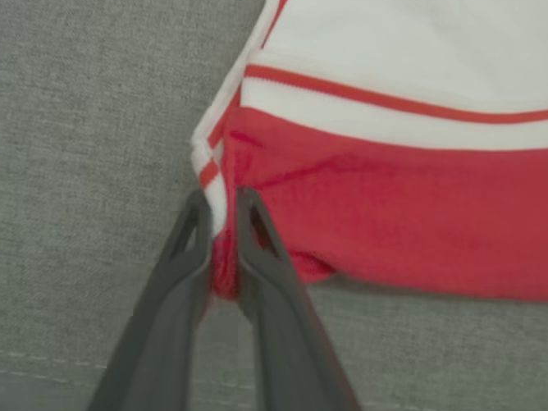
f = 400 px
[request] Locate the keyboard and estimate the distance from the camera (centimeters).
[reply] I can't spot any keyboard.
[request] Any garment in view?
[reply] yes
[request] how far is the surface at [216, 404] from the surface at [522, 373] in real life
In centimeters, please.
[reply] 9.8 cm
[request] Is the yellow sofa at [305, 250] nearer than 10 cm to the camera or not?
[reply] The camera can't see the yellow sofa from here.
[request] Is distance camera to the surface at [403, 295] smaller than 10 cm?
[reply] no
